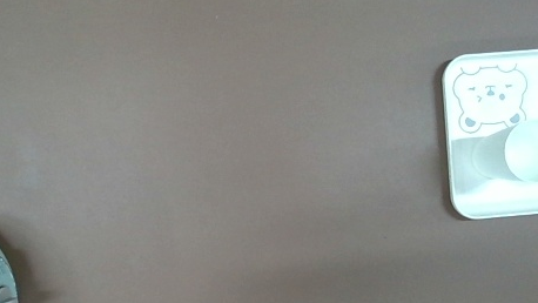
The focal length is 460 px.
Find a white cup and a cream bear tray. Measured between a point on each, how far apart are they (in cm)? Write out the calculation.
White cup: pixel (530, 152), depth ≈ 54.3 cm
Cream bear tray: pixel (511, 99), depth ≈ 61.8 cm
Gap in the image plane ≈ 8.6 cm
Depth gap = 61.8 − 54.3 = 7.5 cm
Total distance = √(gap in the image plane² + depth gap²) = √(8.6² + 7.5²) = 11.4 cm
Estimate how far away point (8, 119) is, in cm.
60.7
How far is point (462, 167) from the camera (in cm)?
61.6
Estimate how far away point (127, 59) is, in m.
0.609
